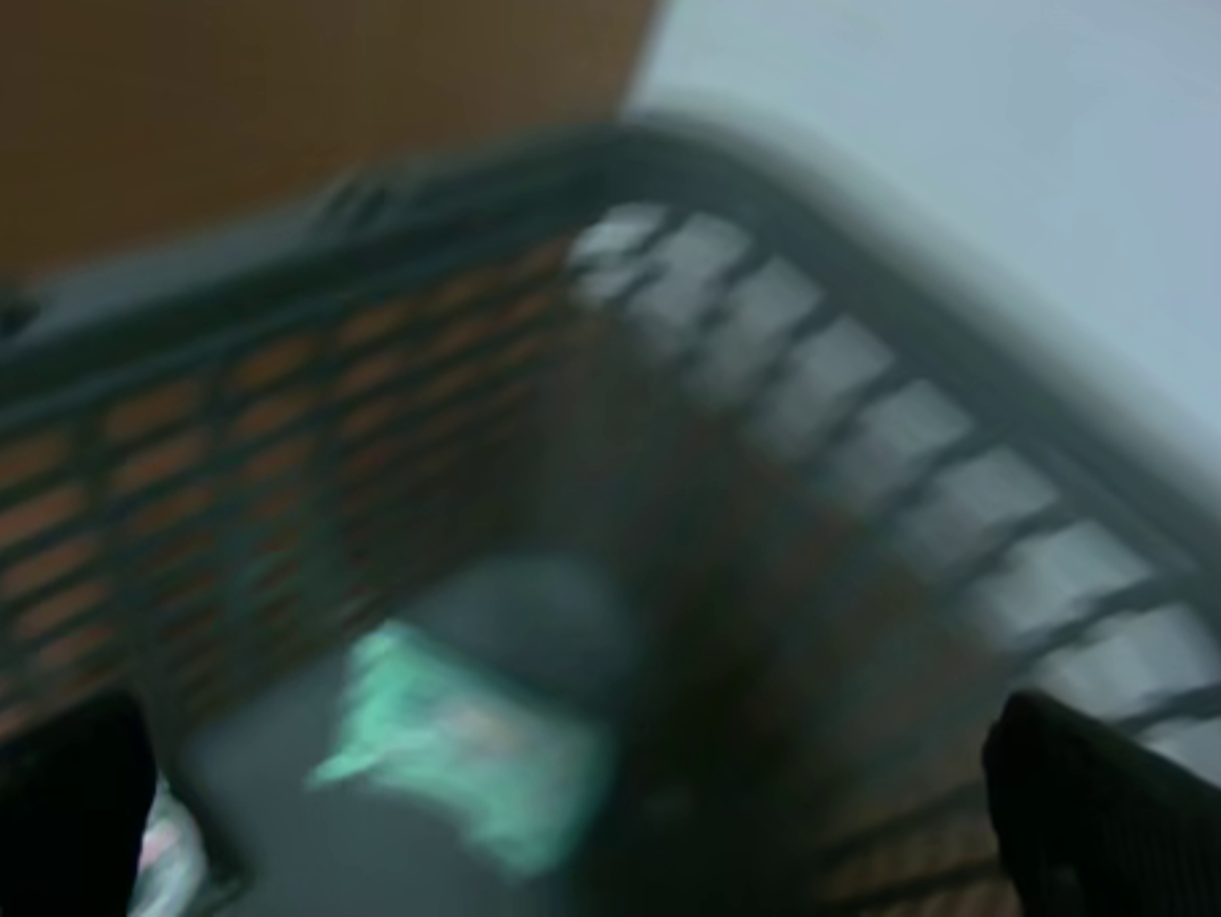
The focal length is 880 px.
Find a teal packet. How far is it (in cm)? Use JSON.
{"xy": [453, 740], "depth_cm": 39.1}
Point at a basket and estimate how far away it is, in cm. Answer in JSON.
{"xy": [560, 350], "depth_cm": 35.6}
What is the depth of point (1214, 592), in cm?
25.5
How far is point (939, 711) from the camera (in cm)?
33.2
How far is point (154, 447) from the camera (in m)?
0.246
